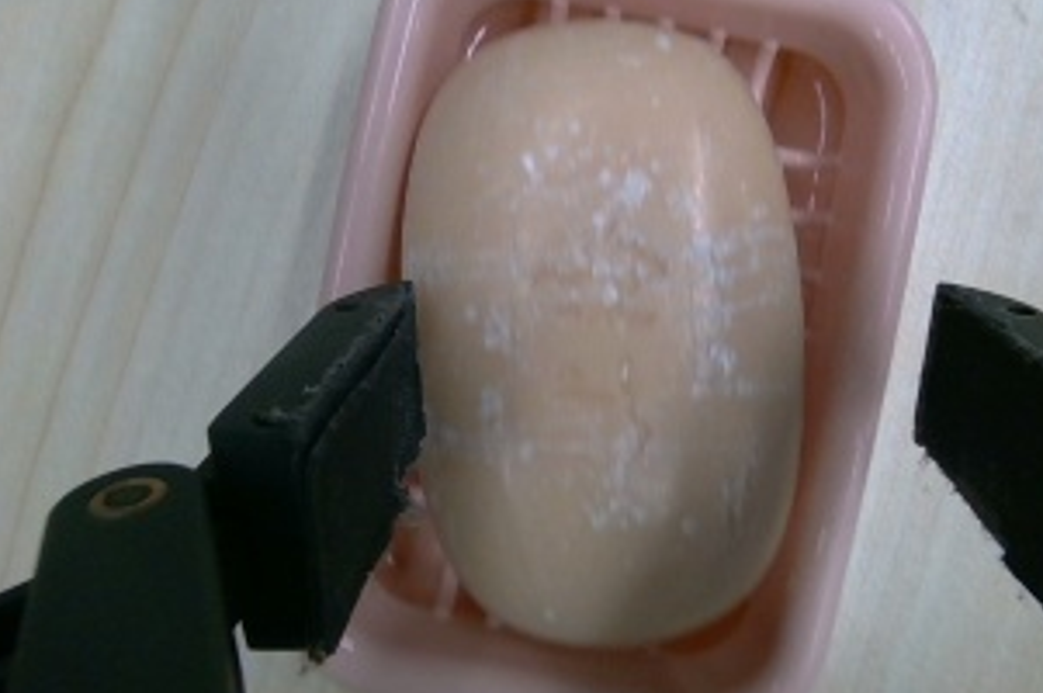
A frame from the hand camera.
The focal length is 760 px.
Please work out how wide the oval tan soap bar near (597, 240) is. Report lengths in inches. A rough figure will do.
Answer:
About 2 in
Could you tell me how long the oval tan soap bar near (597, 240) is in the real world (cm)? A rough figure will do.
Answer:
About 9 cm
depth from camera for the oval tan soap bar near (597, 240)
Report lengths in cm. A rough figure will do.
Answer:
About 10 cm
